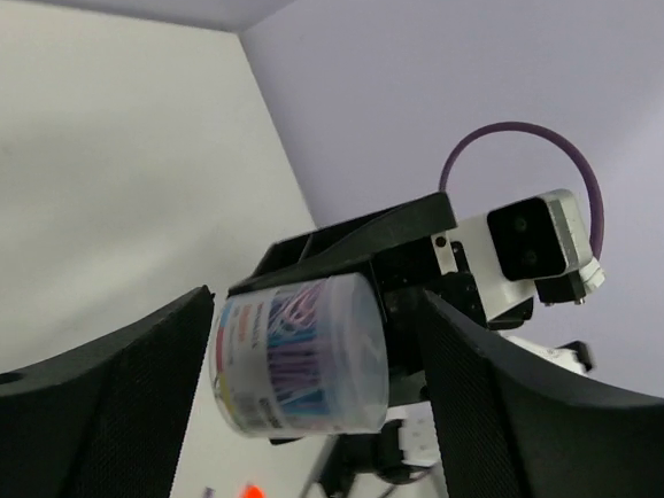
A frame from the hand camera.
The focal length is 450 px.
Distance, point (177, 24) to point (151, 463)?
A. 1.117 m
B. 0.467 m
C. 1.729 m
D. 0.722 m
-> D
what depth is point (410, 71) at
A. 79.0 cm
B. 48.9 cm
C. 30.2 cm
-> A
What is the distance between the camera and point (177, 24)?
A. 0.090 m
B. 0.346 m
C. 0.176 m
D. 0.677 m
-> D
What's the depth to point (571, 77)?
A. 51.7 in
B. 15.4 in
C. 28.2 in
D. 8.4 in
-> C
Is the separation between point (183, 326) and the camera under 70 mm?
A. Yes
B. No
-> B
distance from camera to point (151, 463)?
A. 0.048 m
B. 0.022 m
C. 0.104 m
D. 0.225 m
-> C
